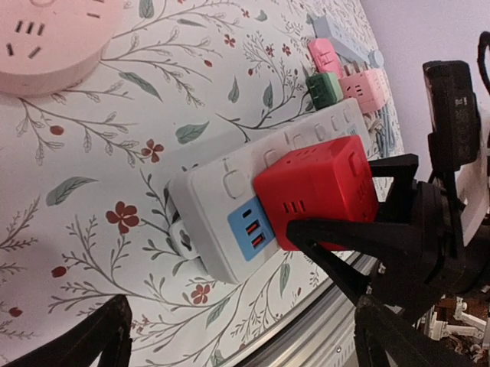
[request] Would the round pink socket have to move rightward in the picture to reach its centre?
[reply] Yes.
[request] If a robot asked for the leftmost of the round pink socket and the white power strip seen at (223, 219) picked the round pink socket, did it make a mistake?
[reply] No.
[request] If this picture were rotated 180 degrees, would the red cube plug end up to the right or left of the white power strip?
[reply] Left.
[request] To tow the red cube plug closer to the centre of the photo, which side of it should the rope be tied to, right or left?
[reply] Left.
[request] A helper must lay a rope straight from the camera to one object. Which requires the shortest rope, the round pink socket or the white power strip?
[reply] The round pink socket.
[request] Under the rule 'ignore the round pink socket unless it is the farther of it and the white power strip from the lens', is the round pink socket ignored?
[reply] Yes.
